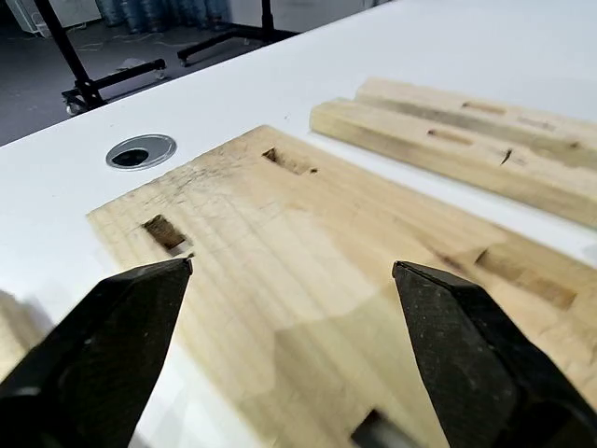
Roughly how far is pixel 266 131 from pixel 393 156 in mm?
102

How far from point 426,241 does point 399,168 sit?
100 millimetres

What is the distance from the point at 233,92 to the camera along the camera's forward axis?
0.341m

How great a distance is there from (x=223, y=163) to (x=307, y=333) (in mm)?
133

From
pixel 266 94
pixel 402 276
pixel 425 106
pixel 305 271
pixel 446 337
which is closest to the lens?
pixel 446 337

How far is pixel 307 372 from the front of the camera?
105mm

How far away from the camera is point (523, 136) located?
8.06 inches

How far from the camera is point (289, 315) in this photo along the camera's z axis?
0.120 m

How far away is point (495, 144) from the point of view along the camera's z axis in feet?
0.647

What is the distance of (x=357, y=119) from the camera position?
23.3 centimetres

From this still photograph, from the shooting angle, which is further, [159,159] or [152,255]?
[159,159]

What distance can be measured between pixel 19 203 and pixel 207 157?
161 mm

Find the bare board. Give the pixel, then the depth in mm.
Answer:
(307, 233), 149 mm

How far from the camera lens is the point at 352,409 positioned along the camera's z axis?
9.7 cm

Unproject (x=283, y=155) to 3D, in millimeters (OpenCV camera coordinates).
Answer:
(-11, -63, 202)

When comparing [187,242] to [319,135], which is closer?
[187,242]

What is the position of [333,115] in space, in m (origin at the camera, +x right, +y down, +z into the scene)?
(0.029, -0.110, 0.241)

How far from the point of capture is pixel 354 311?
4.69 inches
